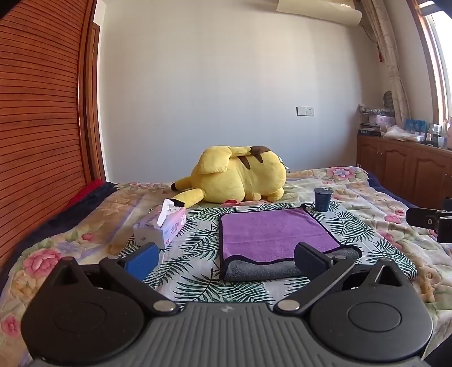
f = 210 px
Suppose someone at the camera is told the dark blue cup located at <322, 194> is leftward of the yellow plush located at <237, 174>. Were they told the truth?
Answer:
no
If a wiper moved leftward across the whole photo, which would it pass later, the dark blue cup located at <322, 194> or the yellow plush located at <237, 174>?
Answer:
the yellow plush
If a spotlight crossed the photo starting at the left edge, would it light the tissue box located at <145, 232> after or before lighting the centre?
Answer:
before
